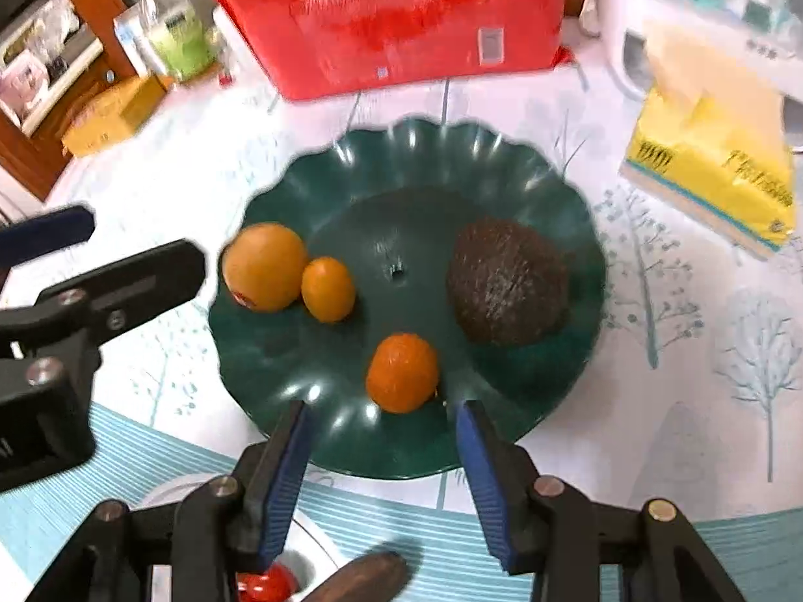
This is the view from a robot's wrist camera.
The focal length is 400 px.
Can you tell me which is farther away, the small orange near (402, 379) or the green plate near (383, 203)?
the green plate
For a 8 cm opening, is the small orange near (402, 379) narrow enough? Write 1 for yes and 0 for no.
1
